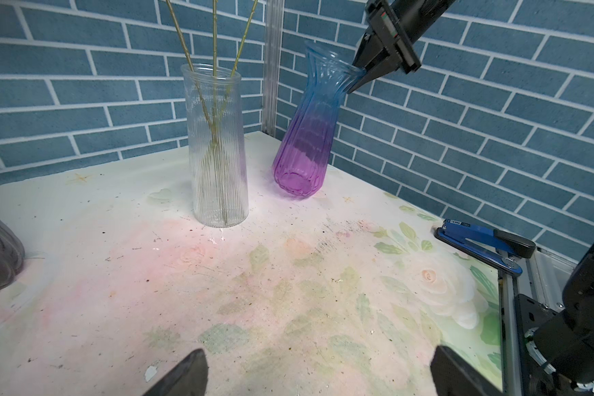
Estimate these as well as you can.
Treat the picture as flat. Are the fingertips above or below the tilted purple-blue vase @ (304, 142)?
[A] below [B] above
A
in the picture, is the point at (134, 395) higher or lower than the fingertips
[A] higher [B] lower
B
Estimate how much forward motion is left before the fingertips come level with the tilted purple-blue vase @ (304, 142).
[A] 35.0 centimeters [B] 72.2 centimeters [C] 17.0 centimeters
A
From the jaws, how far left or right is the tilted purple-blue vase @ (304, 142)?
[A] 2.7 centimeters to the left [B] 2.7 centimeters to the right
A
